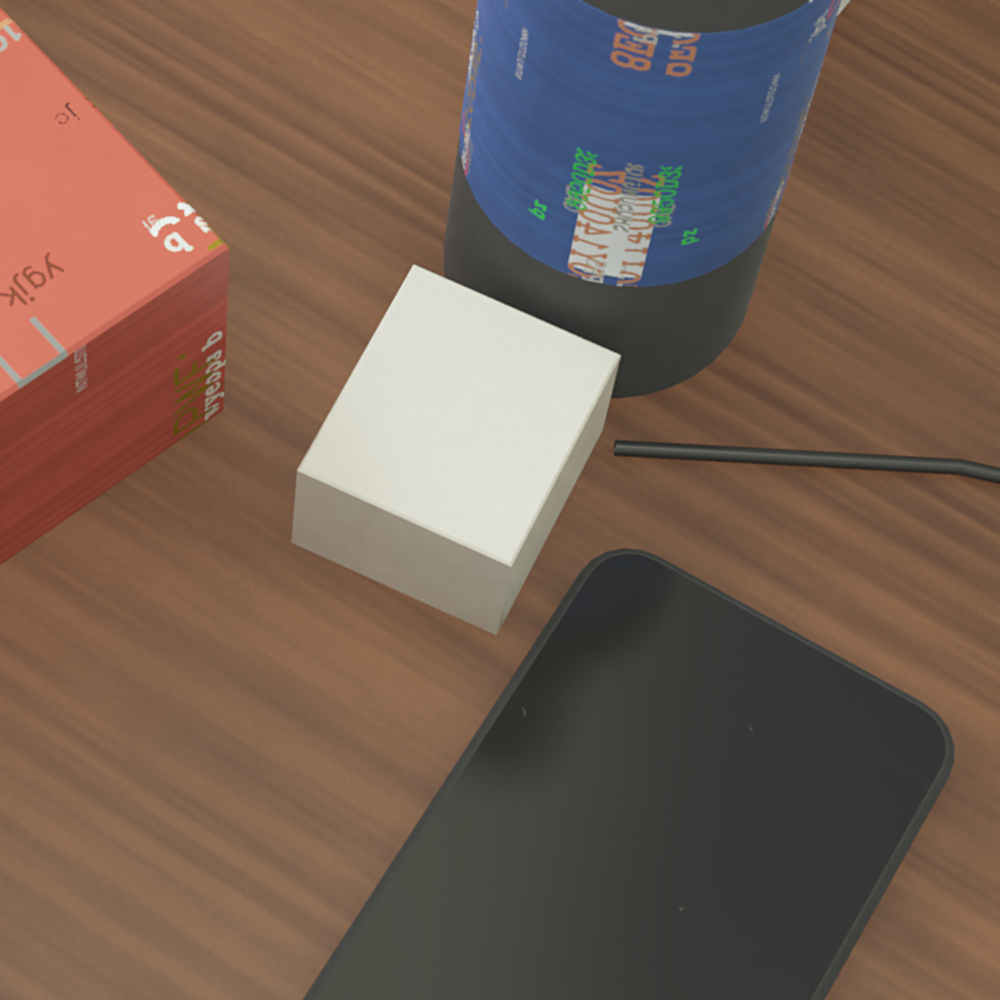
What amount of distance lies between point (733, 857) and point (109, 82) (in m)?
0.20

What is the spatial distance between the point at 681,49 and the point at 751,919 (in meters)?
0.15

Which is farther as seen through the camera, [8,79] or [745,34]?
[8,79]

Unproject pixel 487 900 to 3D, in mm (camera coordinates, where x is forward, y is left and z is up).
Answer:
(559, 2, -68)

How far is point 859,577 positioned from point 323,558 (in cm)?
9.9

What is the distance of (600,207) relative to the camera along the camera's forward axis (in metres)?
0.56

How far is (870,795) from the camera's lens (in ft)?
1.89

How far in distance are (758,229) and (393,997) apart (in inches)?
5.94

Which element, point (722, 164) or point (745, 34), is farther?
point (722, 164)

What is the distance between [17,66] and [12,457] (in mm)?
69

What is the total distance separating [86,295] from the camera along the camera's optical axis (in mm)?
551

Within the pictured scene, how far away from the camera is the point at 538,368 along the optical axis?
58.6 cm

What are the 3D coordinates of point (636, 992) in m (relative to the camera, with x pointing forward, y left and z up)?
(0.554, -0.023, -0.083)

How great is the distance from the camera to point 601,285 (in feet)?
1.91

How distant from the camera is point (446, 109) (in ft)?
2.12

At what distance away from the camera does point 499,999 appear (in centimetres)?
55.1

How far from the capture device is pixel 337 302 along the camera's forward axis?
62.2 centimetres

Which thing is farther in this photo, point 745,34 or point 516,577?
point 516,577

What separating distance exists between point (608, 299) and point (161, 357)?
0.264 feet

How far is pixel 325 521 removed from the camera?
0.58m

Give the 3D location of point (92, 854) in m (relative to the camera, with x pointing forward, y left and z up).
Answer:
(0.565, 0.070, -0.061)
